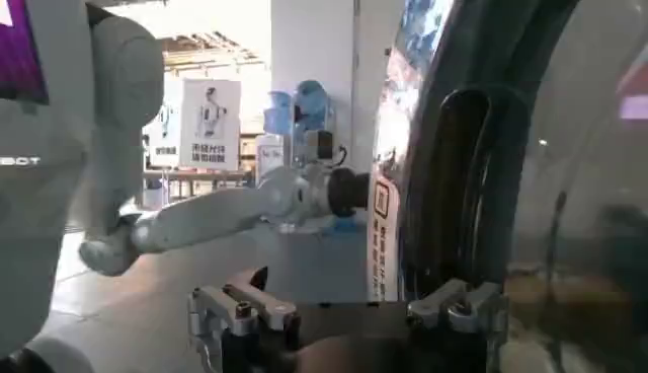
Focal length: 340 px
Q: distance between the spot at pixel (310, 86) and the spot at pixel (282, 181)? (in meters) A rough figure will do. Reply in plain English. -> It comes to 1.79 m.
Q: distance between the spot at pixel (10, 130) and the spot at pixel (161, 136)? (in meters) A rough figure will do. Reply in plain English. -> It comes to 2.15 m.
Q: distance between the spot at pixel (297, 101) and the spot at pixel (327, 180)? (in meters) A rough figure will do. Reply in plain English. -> It comes to 1.84 m.
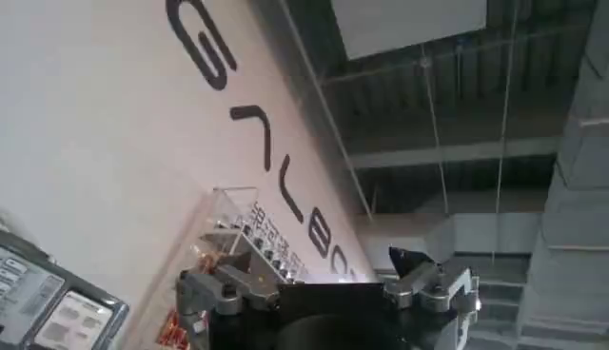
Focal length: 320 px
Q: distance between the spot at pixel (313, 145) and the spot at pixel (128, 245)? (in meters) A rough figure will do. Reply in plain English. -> It comes to 2.51 m.
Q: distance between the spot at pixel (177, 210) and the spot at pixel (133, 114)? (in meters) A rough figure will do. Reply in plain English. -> It comes to 0.61 m.
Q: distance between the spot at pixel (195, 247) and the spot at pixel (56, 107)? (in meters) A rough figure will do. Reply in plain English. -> It comes to 1.01 m.
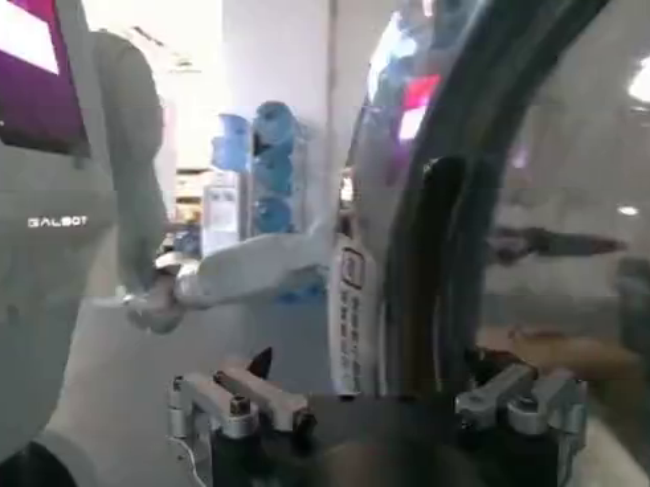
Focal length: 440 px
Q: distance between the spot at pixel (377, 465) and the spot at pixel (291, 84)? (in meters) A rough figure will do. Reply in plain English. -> It comes to 2.38 m.
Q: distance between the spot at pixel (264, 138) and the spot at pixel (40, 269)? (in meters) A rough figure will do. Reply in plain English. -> It comes to 2.04 m.
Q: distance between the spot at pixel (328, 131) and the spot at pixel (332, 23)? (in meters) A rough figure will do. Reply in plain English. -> It comes to 0.54 m.
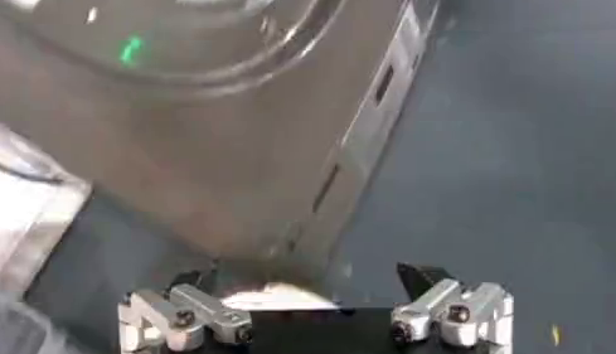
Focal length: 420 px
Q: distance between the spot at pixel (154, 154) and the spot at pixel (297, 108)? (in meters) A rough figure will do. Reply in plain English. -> It comes to 0.20 m.
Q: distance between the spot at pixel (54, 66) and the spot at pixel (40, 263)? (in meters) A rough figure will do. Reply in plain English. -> It comes to 0.89 m.
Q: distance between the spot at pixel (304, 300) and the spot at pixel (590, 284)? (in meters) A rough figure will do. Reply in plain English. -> It comes to 0.34 m.
